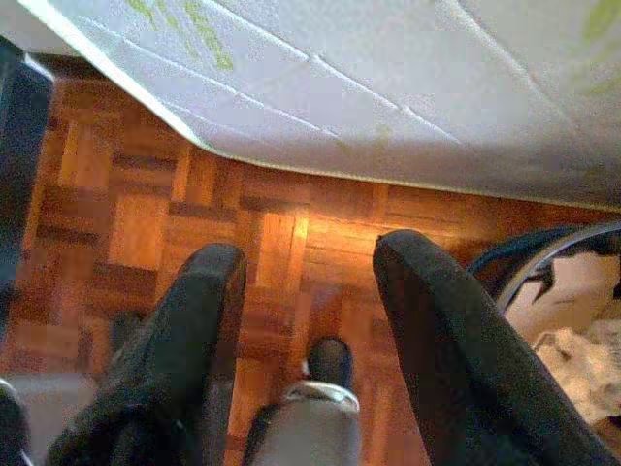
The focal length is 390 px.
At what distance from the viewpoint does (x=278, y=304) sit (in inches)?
26.59

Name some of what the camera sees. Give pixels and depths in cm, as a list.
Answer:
- pale quilted mattress (389, 78): 32.9 cm
- parquet (147, 223): 70.9 cm

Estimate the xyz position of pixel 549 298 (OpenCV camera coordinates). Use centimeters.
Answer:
(28.4, 8.3, 46.5)

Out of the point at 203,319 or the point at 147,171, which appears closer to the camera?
the point at 203,319

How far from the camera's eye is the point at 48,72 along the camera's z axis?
75.3 centimetres

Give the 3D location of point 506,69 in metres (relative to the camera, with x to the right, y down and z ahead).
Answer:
(0.147, -0.119, 0.294)

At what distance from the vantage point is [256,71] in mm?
355

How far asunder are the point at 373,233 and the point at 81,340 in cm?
55.8

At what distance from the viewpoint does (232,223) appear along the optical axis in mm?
689

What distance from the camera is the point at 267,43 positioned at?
0.310 metres

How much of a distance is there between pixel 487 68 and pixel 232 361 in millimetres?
300

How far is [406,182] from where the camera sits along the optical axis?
674 millimetres

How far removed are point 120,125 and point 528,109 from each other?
2.165ft

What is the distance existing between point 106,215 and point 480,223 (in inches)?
25.93

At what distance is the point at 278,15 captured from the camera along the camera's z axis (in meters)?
0.272

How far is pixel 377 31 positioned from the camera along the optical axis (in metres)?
0.273

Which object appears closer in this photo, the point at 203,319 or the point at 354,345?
the point at 203,319

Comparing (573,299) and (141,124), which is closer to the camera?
(573,299)
